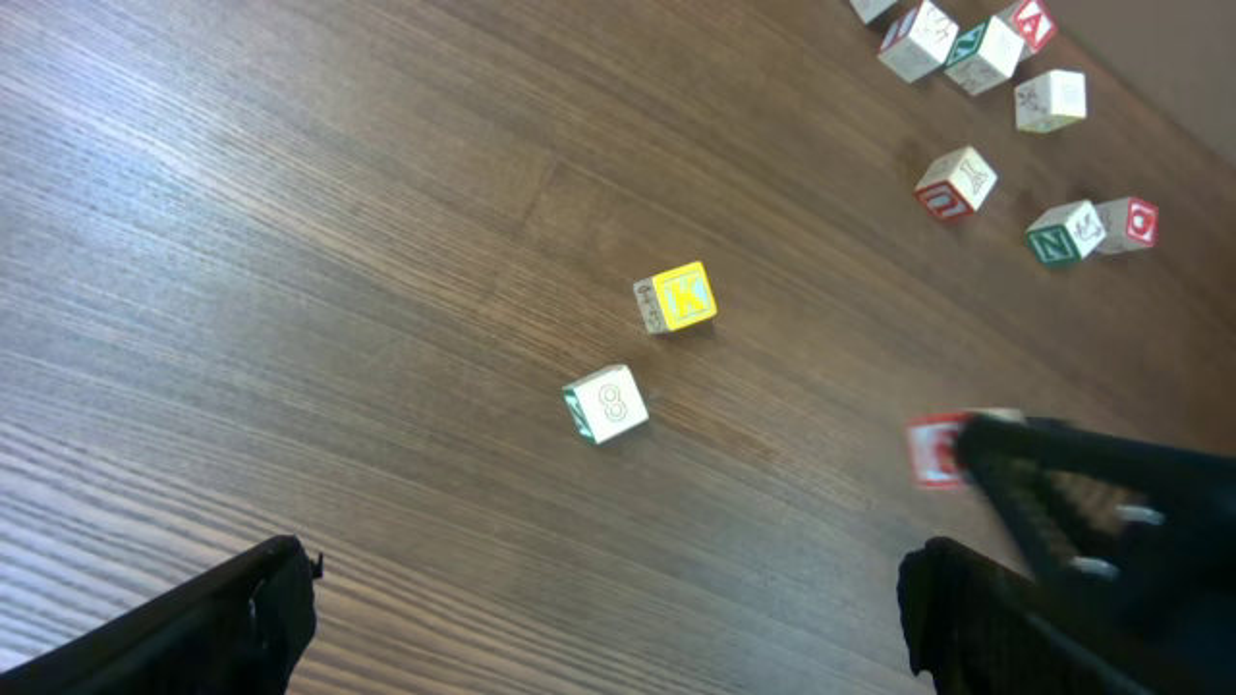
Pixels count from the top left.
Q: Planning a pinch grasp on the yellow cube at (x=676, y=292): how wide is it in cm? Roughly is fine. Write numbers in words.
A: Four centimetres
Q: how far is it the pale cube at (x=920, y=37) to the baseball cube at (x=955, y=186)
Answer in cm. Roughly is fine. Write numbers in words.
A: Nine centimetres
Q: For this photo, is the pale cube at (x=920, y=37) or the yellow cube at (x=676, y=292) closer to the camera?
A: The yellow cube
